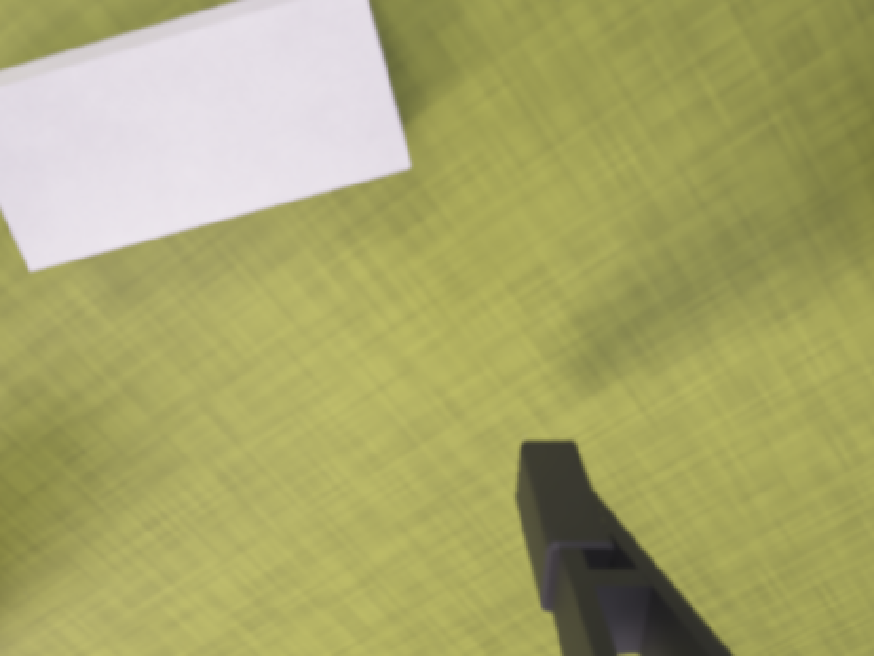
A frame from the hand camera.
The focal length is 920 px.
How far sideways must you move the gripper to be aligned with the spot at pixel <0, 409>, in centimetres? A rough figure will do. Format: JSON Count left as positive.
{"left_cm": 3}
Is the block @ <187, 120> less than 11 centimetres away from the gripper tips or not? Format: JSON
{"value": true}
